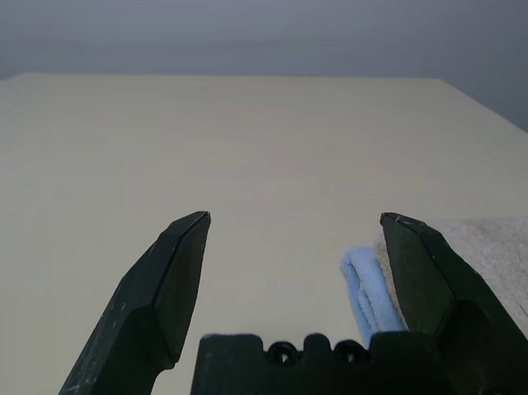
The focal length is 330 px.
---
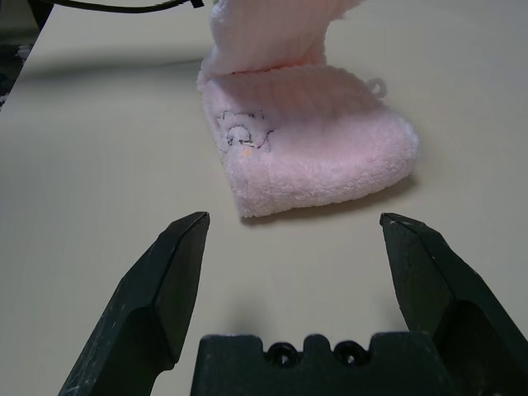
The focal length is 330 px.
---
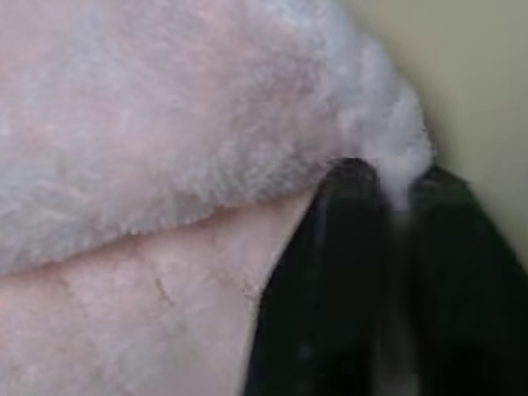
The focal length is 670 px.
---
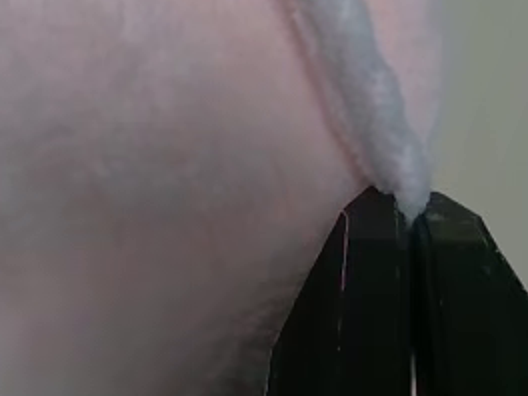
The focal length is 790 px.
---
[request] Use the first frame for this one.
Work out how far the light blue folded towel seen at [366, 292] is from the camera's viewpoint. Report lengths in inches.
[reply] About 8.2 inches
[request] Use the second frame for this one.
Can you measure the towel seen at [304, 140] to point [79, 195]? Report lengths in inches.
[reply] About 5.8 inches
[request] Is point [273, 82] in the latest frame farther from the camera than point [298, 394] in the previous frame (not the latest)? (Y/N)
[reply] Y
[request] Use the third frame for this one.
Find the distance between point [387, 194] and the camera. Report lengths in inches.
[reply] About 4.3 inches
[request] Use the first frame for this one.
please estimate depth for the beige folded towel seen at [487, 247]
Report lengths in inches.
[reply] About 6.9 inches
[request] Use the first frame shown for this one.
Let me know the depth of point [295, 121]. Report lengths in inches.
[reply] About 23.6 inches
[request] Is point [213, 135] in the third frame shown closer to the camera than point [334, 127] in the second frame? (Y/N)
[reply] Y
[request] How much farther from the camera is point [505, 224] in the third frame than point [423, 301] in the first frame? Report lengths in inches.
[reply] 1.1 inches
